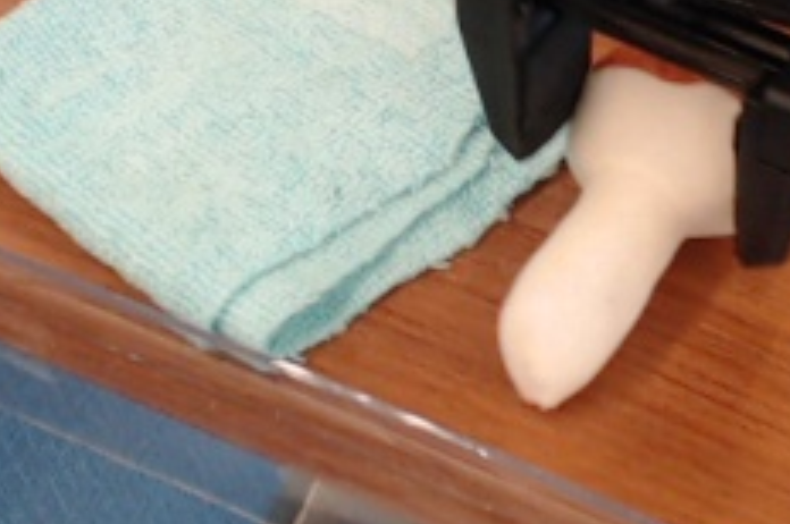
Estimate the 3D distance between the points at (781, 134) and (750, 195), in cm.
2.1
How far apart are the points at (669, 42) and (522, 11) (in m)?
0.030
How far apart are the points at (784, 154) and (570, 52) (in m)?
0.067
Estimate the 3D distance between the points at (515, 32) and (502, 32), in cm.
0.3
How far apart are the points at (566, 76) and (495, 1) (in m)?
0.038
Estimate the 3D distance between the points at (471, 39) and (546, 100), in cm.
2.6
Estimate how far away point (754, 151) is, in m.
0.377
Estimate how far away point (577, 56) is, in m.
0.427
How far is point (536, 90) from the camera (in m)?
0.416
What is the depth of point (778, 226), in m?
0.387
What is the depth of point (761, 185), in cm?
38.2
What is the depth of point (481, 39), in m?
0.403
